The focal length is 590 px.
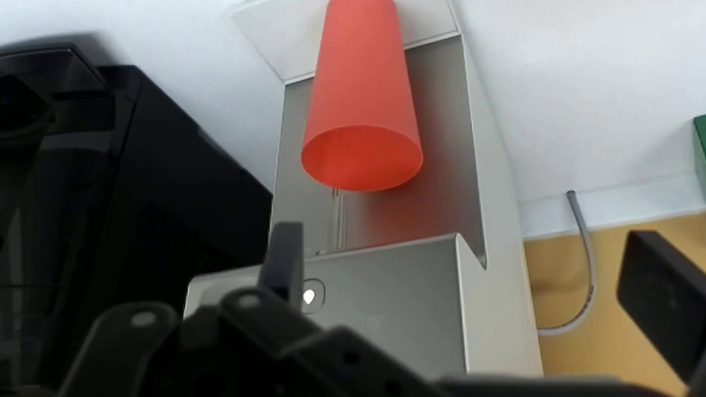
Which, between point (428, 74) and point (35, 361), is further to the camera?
point (428, 74)

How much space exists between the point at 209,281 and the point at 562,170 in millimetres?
508

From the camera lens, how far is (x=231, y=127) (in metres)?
0.671

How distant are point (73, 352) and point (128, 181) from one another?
161 millimetres

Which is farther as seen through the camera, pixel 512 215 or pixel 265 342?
pixel 512 215

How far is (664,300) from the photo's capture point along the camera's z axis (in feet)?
0.457

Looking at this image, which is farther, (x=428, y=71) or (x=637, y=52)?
(x=637, y=52)

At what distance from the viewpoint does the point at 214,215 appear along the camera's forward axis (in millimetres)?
667

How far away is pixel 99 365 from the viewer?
0.096 meters

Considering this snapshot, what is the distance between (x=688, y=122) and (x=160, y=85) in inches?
22.50

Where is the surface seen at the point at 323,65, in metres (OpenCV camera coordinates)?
(-0.022, -0.100, 0.444)

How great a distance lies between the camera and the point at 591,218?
30.03 inches

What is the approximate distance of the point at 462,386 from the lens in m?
0.094

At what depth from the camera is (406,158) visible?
0.422m

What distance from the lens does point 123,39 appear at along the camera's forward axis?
0.555 m

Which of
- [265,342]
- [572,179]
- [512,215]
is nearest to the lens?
[265,342]

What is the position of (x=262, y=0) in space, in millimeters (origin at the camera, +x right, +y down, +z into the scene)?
(-77, -169, 500)

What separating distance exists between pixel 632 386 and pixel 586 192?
729 millimetres

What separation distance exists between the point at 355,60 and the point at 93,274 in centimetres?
27.8

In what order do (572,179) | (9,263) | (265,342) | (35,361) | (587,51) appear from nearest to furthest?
(265,342) < (35,361) < (9,263) < (587,51) < (572,179)

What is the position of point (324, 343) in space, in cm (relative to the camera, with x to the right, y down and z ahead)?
(-0.5, 2.3, 9.6)

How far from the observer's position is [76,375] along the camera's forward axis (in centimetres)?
9.3

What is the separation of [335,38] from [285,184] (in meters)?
0.137
